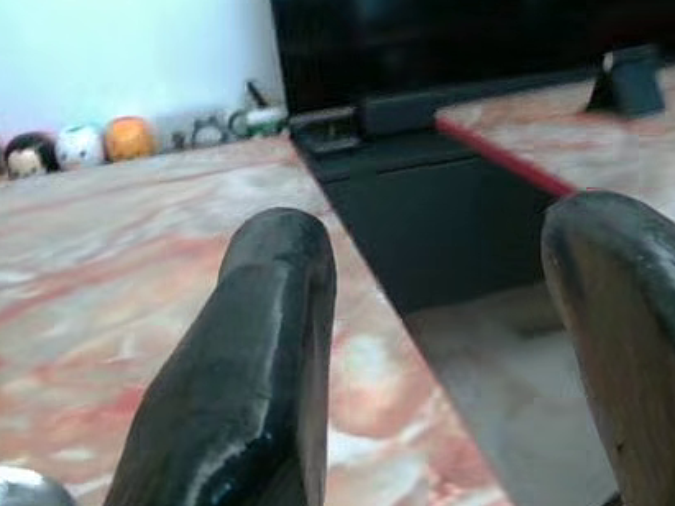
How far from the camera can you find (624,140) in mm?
695

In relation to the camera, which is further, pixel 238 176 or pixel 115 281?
pixel 238 176

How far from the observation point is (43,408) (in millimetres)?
385

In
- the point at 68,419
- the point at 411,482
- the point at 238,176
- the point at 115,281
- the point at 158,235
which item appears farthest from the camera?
the point at 238,176

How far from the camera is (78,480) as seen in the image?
32.2cm

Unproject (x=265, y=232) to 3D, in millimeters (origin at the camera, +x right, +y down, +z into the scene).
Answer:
(-10, -3, 91)

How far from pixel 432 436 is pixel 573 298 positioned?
23.6 cm

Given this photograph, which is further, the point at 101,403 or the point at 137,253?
the point at 137,253

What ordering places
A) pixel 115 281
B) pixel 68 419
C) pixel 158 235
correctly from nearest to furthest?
pixel 68 419 → pixel 115 281 → pixel 158 235

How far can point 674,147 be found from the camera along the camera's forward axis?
2.147 feet

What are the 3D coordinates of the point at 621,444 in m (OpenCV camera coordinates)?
(0.035, 0.024, 0.080)

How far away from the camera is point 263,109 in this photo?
5.019 ft

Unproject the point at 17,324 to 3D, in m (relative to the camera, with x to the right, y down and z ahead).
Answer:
(-0.232, 0.052, 0.490)

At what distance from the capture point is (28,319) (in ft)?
1.627

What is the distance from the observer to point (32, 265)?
0.596 m

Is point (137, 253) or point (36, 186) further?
point (36, 186)

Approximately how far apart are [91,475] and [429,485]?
0.537ft

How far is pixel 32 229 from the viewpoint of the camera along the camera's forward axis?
69.2 cm

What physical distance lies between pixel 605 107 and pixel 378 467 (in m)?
0.661

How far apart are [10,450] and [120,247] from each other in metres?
0.280

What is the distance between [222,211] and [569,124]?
0.430 metres

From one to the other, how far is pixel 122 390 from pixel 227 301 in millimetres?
345

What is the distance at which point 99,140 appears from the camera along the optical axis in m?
1.463
